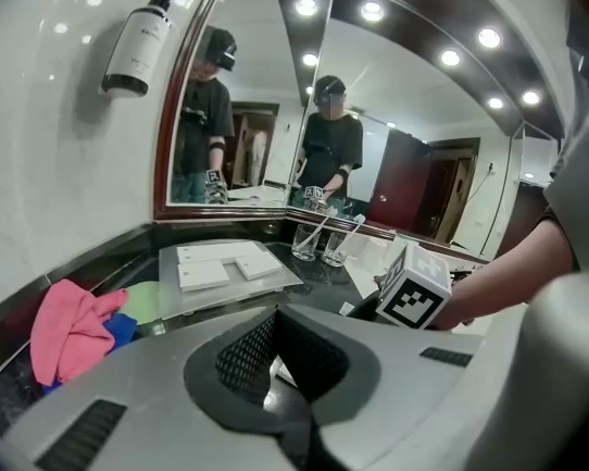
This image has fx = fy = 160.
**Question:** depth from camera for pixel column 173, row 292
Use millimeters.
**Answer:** 219 mm

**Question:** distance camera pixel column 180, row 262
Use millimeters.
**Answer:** 261 mm

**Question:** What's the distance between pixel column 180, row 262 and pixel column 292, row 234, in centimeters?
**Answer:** 37.7 cm

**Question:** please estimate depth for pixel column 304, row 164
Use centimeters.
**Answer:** 49.5 cm

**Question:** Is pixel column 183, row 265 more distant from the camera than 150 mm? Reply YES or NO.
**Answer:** YES

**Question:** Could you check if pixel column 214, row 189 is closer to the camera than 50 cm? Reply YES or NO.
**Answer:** YES

